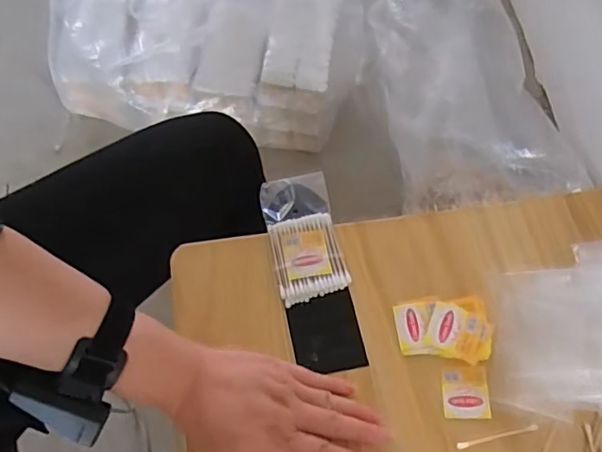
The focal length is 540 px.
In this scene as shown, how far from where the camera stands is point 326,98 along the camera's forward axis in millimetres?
976

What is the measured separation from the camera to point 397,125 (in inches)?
40.30

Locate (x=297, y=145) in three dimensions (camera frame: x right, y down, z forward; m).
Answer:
(-0.006, -0.164, 1.110)

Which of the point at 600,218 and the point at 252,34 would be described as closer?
the point at 600,218

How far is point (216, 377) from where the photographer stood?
1.362ft

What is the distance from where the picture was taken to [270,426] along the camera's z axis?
1.338 ft

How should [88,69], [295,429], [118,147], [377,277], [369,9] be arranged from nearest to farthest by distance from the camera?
[295,429], [377,277], [118,147], [88,69], [369,9]

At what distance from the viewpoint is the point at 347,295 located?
0.49 metres

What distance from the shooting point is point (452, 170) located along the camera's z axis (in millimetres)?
1001

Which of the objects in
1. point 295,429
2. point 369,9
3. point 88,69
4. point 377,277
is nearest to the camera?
point 295,429

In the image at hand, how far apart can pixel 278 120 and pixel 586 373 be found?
69.5 centimetres

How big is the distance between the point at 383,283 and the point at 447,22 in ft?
2.17

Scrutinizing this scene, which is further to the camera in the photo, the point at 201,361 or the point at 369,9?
the point at 369,9

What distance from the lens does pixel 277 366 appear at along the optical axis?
17.39 inches

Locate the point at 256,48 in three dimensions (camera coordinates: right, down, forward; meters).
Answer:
(-0.084, -0.337, 1.026)

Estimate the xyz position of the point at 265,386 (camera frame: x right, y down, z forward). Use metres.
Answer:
(-0.027, 0.125, 0.423)

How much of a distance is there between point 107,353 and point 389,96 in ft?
2.61

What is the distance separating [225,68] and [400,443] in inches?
31.15

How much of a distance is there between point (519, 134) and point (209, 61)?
1.896 feet

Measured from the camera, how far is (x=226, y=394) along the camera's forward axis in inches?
16.15

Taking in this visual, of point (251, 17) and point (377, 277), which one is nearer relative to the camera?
point (377, 277)

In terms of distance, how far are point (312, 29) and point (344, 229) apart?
0.60 meters

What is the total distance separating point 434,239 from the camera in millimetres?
518
